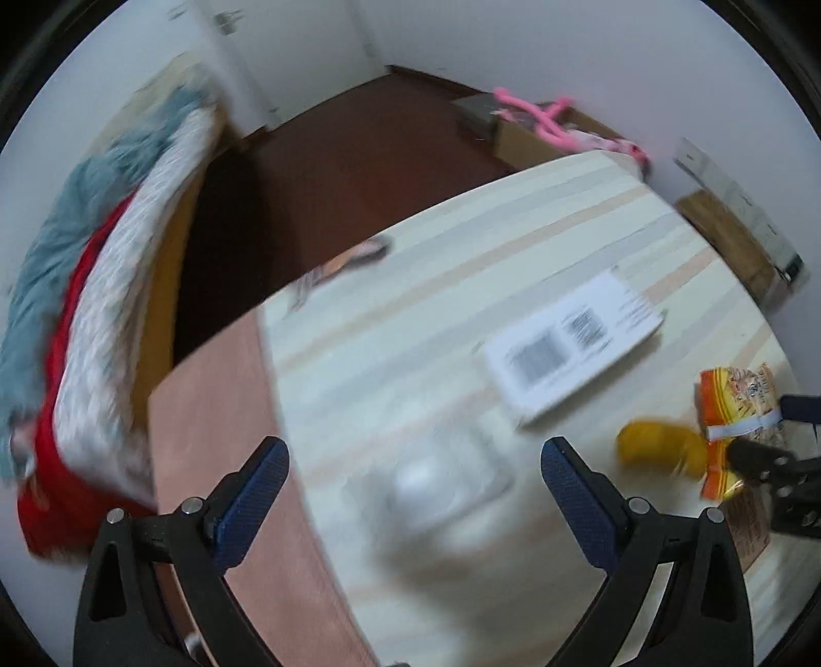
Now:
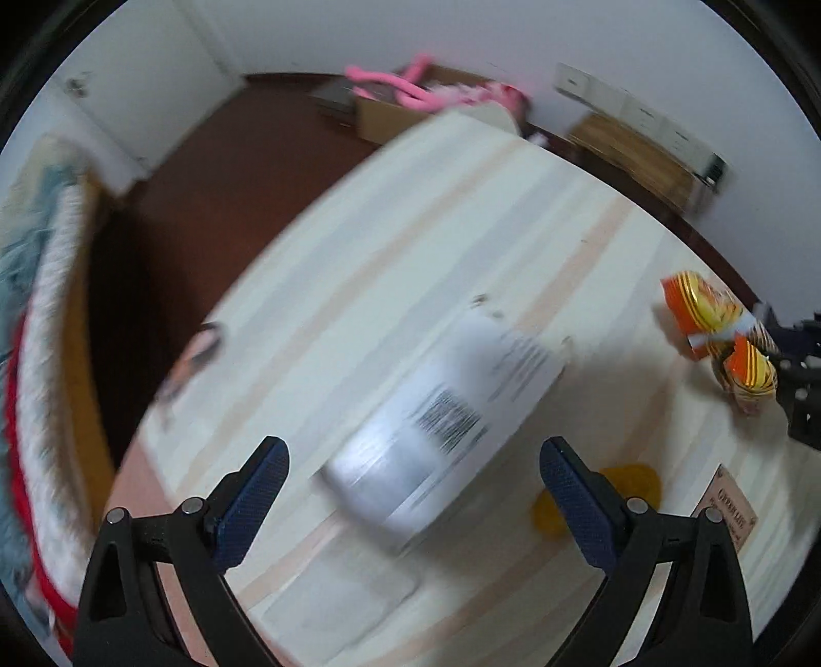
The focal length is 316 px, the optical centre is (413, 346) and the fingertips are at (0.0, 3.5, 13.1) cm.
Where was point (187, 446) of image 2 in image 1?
[309, 330]
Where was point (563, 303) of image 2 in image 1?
[664, 298]
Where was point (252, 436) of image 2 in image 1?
[391, 332]
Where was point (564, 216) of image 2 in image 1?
[672, 246]
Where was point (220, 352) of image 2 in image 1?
[382, 259]
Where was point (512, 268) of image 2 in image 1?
[634, 265]
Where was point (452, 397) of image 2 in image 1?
[592, 315]
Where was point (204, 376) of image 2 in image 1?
[356, 275]
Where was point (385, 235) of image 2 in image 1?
[547, 219]
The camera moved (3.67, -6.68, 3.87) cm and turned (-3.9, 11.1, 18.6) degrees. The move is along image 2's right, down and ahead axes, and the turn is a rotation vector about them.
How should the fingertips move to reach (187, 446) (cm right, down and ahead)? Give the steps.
In image 1: (309, 330)
Lens distortion: too large to triangulate
Estimated depth ≈ 16.8 cm
Right of the camera ≈ -15.6 cm
Down from the camera ≈ 6.8 cm
From the fingertips = (right, down, depth) − fingertips = (-15.6, 6.8, 16.8) − (0.0, 3.5, 13.1) = (-15.6, 3.3, 3.7) cm
Would closing now pinch that exact spot? no
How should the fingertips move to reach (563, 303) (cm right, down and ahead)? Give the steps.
In image 1: (664, 298)
Lens distortion: too large to triangulate
Estimated depth ≈ 14.7 cm
Right of the camera ≈ 7.6 cm
Down from the camera ≈ -2.2 cm
From the fingertips = (right, down, depth) − fingertips = (7.6, -2.2, 14.7) − (0.0, 3.5, 13.1) = (7.6, -5.7, 1.6) cm
Would closing now pinch that exact spot? no
